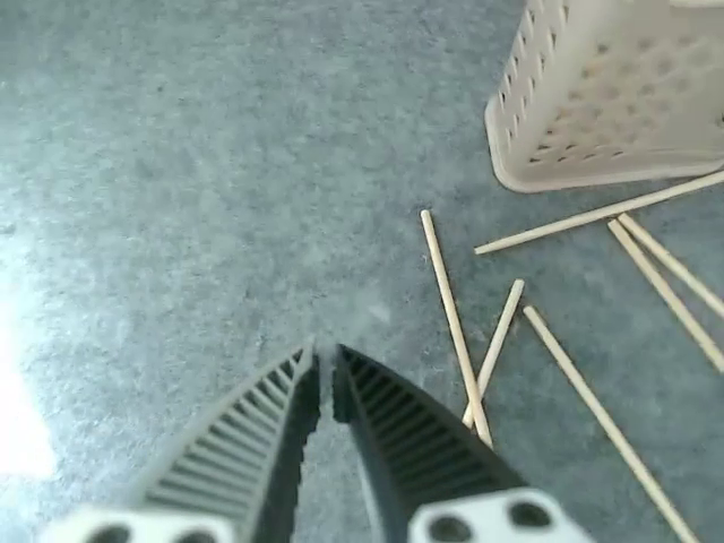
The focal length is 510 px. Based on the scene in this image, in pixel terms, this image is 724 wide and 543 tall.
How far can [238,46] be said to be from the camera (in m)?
0.36

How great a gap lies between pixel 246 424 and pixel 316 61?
309 mm

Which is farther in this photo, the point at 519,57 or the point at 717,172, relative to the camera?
the point at 717,172

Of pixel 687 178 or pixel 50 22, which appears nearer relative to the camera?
pixel 687 178

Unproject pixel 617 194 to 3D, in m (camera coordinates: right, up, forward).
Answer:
(0.159, 0.048, 0.317)

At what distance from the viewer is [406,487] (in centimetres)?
8.4

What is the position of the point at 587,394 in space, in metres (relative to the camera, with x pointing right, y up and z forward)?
(0.124, -0.066, 0.280)

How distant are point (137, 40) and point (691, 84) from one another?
34.3cm

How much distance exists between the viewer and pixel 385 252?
0.31 metres

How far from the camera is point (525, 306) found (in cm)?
29.8

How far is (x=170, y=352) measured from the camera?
0.30m

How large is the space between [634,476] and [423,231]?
6.90 inches

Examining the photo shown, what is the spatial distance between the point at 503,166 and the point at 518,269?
0.211ft

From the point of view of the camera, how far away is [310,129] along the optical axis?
0.34m

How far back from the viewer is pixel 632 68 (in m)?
0.21

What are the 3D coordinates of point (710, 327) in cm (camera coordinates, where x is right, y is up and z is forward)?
(20.0, -3.1, 29.1)

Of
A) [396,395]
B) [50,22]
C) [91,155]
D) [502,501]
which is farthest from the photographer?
[50,22]

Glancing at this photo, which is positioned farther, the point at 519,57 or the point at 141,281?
the point at 141,281

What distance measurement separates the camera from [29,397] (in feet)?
0.97

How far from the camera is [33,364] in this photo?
301 millimetres

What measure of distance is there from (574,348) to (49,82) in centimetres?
38.6

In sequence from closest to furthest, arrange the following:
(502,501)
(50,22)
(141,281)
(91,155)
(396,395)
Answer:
(502,501)
(396,395)
(141,281)
(91,155)
(50,22)

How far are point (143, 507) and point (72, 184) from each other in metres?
0.31
